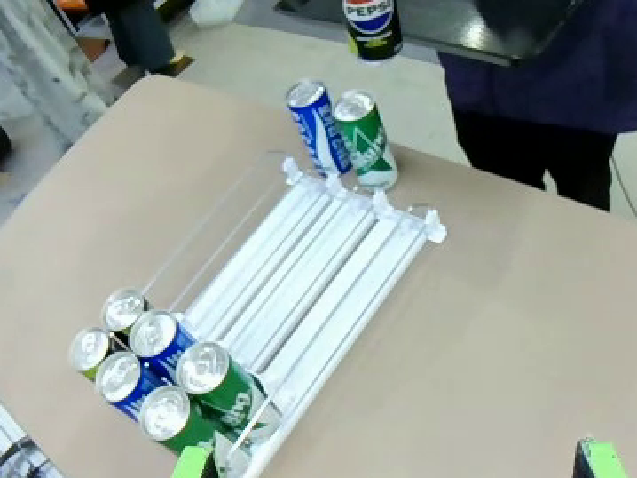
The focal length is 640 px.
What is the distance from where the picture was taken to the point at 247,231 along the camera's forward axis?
0.841 meters

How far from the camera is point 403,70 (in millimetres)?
2314

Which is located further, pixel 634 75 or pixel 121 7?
pixel 121 7

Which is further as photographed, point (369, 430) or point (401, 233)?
point (401, 233)

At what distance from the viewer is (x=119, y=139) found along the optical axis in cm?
107.9

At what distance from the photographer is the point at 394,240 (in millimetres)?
746

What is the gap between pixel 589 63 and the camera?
794 mm

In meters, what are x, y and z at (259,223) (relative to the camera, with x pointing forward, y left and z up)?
(0.841, 0.077, 0.021)

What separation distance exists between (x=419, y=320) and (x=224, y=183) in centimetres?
37.5

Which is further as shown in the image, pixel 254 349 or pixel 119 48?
pixel 119 48

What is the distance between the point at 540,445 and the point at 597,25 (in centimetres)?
53.2

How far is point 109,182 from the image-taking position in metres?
1.015

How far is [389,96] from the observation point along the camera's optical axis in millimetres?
2246

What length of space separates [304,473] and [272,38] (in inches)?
93.94

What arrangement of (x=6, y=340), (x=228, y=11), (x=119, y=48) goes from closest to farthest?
(x=6, y=340) < (x=119, y=48) < (x=228, y=11)

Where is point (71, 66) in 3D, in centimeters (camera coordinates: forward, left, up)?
(230.7, 95.9, 65.2)

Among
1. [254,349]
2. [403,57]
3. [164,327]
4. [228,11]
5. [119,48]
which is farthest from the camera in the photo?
[228,11]

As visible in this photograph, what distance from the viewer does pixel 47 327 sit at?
86.6cm

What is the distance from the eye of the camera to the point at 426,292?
0.699 m

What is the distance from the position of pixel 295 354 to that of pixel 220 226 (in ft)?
0.797

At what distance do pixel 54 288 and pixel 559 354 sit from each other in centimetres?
70.7

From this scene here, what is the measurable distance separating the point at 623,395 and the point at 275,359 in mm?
368

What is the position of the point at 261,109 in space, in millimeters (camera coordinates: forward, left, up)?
(990, 91, 200)
